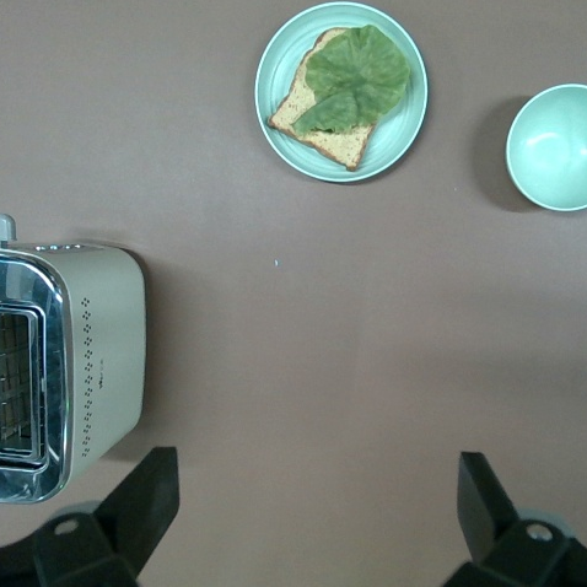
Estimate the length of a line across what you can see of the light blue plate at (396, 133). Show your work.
Real size ≈ 20.0 cm
Opposite edges: (256, 92), (426, 92)
Apparent size = 426 − 256 = 170 px
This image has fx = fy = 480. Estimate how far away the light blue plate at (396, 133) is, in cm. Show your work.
Depth = focal length × real size ÷ apparent size = 480 × 20.0 ÷ 170 = 56.5 cm
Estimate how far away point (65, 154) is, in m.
0.59
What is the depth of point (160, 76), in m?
0.58
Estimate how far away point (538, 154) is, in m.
0.56
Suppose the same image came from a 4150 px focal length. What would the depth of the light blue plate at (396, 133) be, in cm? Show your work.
Depth = focal length × real size ÷ apparent size = 4150 × 20.0 ÷ 170 = 488.2 cm
